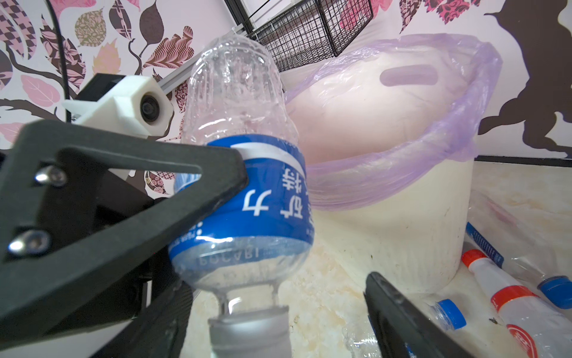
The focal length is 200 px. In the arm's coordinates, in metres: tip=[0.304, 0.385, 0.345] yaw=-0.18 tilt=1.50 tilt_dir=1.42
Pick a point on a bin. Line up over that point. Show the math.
Bin: pixel (402, 232)
Spot straight below the gripper: (275, 284)
Gap right in the image ≈ 0.085 m
Gap up in the image ≈ 0.095 m
Image right, in the arm's axes = (cos(yaw), sin(yaw)) = (cos(-0.18), sin(-0.18)) = (0.984, -0.179)
Image up, in the arm's axes = (-sin(yaw), cos(yaw)) = (0.179, 0.984)
Move = gap right × image right + gap up × image up = 0.085 × (0.984, -0.179) + 0.095 × (0.179, 0.984) = (0.101, 0.078) m
New position = tip + move = (0.304, 0.385) + (0.101, 0.078) = (0.405, 0.463) m
Length of the move = √(0.101² + 0.078²) = 0.128 m
Lined up already (within 0.02 m)? 0.128 ≥ 0.02, so no
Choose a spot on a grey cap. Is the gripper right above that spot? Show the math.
Grey cap: pixel (247, 335)
Spot straight below the gripper: (275, 284)
Gap right in the image ≈ -0.002 m
Gap up in the image ≈ -0.024 m
Image right, in the arm's axes = (cos(yaw), sin(yaw)) = (cos(-0.18), sin(-0.18)) = (0.984, -0.179)
Image up, in the arm's axes = (-sin(yaw), cos(yaw)) = (0.179, 0.984)
Move = gap right × image right + gap up × image up = -0.002 × (0.984, -0.179) + (-0.024) × (0.179, 0.984) = (-0.006, -0.023) m
New position = tip + move = (0.304, 0.385) + (-0.006, -0.023) = (0.298, 0.362) m
Length of the move = √((-0.006)² + (-0.023)²) = 0.024 m
Lined up (within 0.02 m)? 0.024 ≥ 0.02, so no
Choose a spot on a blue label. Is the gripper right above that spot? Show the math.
Blue label: pixel (247, 201)
Spot straight below the gripper: (275, 284)
Gap right in the image ≈ 0.014 m (measured parallel to the ground, though from here the point appears left of the landing spot)
Gap up in the image ≈ 0.002 m
Image right, in the arm's axes = (cos(yaw), sin(yaw)) = (cos(-0.18), sin(-0.18)) = (0.984, -0.179)
Image up, in the arm's axes = (-sin(yaw), cos(yaw)) = (0.179, 0.984)
Move = gap right × image right + gap up × image up = 0.014 × (0.984, -0.179) + 0.002 × (0.179, 0.984) = (0.014, -0.001) m
New position = tip + move = (0.304, 0.385) + (0.014, -0.001) = (0.318, 0.384) m
Length of the move = √(0.014² + (-0.001)²) = 0.014 m
Lined up (within 0.02 m)? 0.014 < 0.02, so yes
